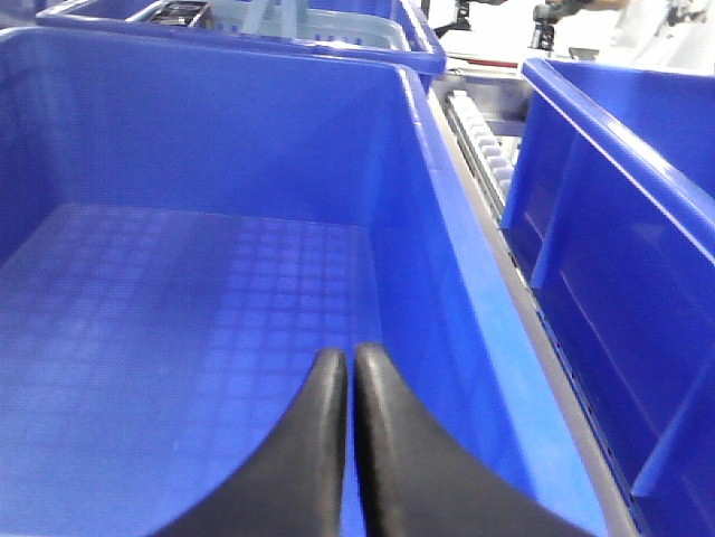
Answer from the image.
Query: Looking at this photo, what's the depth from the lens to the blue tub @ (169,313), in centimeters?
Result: Approximately 40.0cm
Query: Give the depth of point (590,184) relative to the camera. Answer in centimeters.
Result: Approximately 38.8cm
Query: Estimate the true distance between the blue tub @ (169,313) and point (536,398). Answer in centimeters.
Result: Approximately 30.1cm
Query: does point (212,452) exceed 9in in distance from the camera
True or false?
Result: True
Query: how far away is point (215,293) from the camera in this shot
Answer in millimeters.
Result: Approximately 424mm
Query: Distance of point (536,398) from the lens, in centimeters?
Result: Approximately 16.0cm
